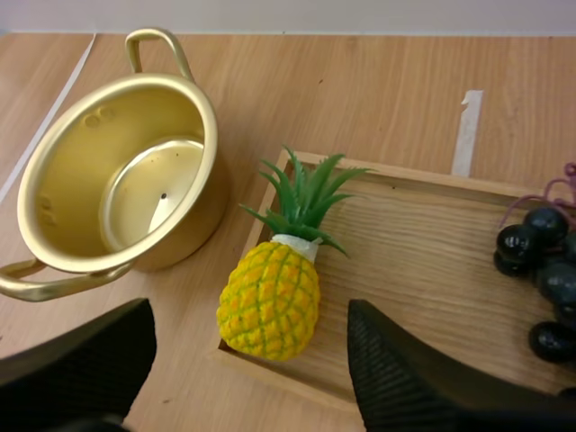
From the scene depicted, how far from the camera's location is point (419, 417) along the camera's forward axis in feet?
0.210

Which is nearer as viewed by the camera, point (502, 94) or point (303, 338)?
point (303, 338)

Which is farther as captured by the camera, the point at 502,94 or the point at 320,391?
the point at 502,94

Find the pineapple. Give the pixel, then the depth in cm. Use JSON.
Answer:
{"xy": [269, 299], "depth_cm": 18.6}

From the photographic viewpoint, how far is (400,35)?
31.5 cm

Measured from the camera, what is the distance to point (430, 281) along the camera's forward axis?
22.0 cm

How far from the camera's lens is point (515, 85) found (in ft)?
0.868

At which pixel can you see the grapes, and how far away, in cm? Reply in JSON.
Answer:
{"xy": [543, 272], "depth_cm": 16.2}

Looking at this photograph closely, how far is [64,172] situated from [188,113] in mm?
114

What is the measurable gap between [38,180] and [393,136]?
281mm

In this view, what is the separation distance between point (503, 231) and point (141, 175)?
11.56 inches

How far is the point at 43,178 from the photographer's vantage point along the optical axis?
0.273 m

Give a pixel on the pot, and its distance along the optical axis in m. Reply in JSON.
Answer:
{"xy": [118, 184], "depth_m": 0.324}

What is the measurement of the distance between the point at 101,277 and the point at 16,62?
1.429 ft

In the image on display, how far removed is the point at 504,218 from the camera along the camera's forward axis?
221 millimetres

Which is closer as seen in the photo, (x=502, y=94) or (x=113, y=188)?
(x=502, y=94)

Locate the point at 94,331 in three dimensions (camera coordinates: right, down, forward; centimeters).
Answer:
(-4.8, 2.7, 8.4)

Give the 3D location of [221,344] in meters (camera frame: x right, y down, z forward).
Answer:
(-0.045, 0.082, 0.228)

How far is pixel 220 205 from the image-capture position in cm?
27.4

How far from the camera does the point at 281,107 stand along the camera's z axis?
1.051 ft
